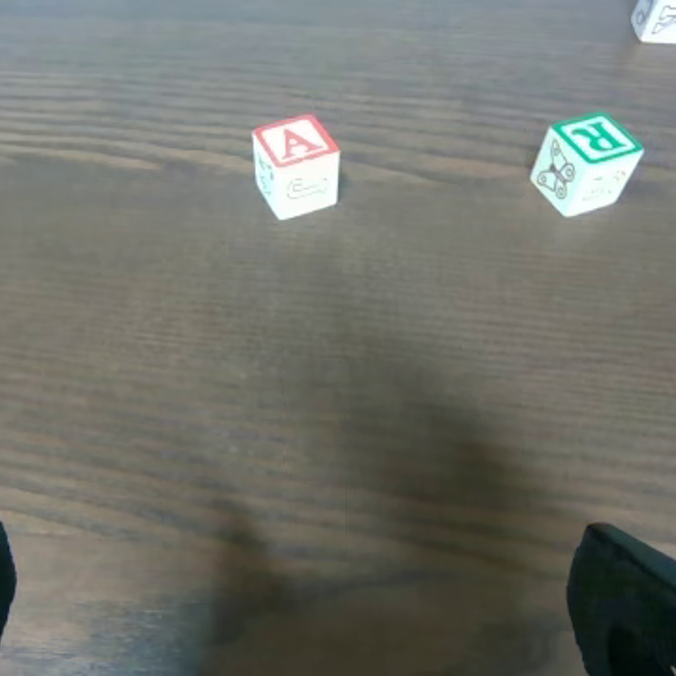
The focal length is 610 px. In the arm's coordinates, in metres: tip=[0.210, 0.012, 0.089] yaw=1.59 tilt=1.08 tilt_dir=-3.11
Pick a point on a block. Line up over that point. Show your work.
Block: pixel (295, 151)
Spot straight below the gripper: (286, 655)
Error right in the image: about 0.004 m
Error up in the image: about 0.187 m
Image right, in the arm's axes = (cos(yaw), sin(yaw)) = (cos(1.59), sin(1.59)) = (-0.019, 1.000)
Image up, in the arm's axes = (-sin(yaw), cos(yaw)) = (-1.000, -0.019)
Move = error right * image right + error up * image up = 0.004 * (-0.019, 1.000) + 0.187 * (-1.000, -0.019) = (-0.187, 0.000) m
Goal = tip + move = (0.210, 0.012) + (-0.187, 0.000) = (0.023, 0.012) m
Length of the move = sqrt((-0.187)^2 + 0.000^2) = 0.187 m
Lined up before the move (within 0.02 m)? 0.187 >= 0.02, so no
